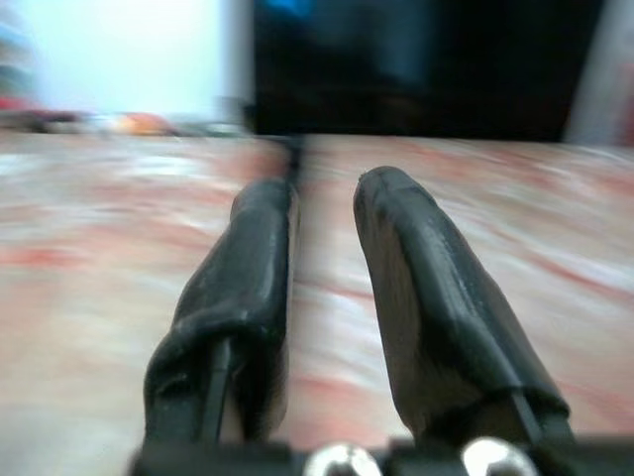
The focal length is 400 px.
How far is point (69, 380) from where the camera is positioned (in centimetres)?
23.5

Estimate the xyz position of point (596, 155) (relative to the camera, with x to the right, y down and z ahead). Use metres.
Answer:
(0.631, -0.174, 0.888)

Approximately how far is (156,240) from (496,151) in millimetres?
768

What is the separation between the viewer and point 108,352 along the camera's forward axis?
25.8cm

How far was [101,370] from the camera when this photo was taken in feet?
0.794

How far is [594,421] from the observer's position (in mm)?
199

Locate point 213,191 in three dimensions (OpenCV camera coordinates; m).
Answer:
(-0.144, -0.058, 0.565)

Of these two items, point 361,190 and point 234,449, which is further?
point 361,190

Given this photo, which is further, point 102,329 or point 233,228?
point 102,329

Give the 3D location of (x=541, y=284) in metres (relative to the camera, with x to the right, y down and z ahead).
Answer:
(0.191, 0.043, 0.336)

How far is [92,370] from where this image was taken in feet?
0.794

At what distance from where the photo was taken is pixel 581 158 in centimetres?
88.8

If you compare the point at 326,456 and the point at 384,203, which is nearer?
the point at 326,456

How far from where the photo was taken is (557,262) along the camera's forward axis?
37.1 cm

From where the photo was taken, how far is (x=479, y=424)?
0.072m

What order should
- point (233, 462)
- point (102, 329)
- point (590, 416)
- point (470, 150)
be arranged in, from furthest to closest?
point (470, 150) → point (102, 329) → point (590, 416) → point (233, 462)

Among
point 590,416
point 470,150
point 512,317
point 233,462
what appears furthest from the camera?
point 470,150

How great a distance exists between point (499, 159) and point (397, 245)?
0.912 metres

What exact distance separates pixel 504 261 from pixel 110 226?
0.425 metres

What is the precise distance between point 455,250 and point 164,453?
0.054 metres

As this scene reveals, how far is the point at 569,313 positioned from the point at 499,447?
28.4 centimetres

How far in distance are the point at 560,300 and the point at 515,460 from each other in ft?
0.994

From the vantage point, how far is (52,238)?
1.420 feet
